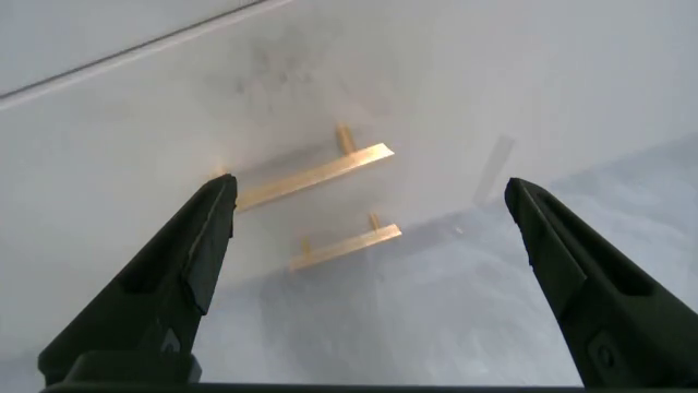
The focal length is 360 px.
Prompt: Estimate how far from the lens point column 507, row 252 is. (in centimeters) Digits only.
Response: 63.7

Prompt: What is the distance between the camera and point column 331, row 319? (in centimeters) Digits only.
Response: 66.6

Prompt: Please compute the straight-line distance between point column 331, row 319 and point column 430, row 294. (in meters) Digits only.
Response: 0.190

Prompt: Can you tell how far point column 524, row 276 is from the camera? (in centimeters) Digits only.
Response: 62.0

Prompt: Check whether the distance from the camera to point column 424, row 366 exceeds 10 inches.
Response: yep

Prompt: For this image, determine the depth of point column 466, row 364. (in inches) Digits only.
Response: 23.3

